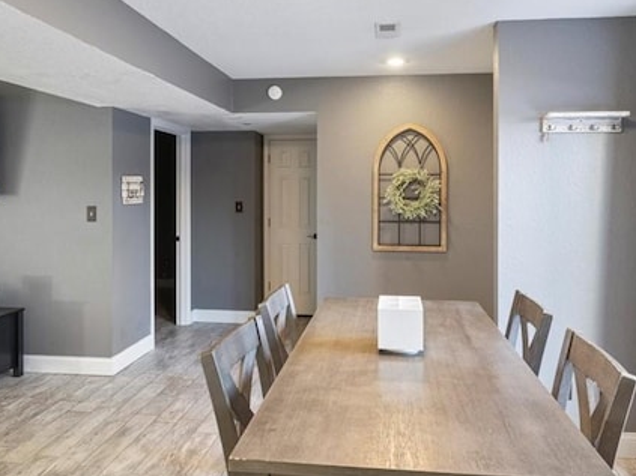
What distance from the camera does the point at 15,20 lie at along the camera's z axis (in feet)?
5.99

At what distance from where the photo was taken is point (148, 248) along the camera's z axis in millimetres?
4313

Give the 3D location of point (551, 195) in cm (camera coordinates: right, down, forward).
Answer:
(126, -23, 259)

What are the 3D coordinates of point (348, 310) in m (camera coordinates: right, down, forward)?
(0.15, 0.36, 2.45)

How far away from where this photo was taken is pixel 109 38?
228 cm

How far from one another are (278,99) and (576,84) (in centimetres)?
227

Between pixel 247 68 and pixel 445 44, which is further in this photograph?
pixel 247 68

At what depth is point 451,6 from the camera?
7.91 ft

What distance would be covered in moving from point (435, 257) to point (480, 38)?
1683 millimetres

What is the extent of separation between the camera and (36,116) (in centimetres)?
373

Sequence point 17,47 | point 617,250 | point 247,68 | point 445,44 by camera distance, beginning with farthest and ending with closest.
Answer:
point 247,68
point 445,44
point 617,250
point 17,47

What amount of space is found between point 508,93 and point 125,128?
287 cm

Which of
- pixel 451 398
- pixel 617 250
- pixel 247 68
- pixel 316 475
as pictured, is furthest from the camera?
pixel 247 68

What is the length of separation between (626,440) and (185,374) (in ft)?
9.62

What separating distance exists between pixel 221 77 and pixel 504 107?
2.21 m

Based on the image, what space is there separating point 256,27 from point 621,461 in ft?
10.2

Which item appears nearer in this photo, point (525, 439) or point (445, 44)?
point (525, 439)

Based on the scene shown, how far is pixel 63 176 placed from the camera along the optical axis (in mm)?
3754

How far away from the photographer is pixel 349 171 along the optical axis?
12.9 ft

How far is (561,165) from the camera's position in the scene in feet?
8.41

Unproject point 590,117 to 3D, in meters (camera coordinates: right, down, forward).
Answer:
(1.43, -0.63, 2.49)

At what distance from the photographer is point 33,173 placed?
378cm

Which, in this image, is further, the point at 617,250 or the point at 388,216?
the point at 388,216
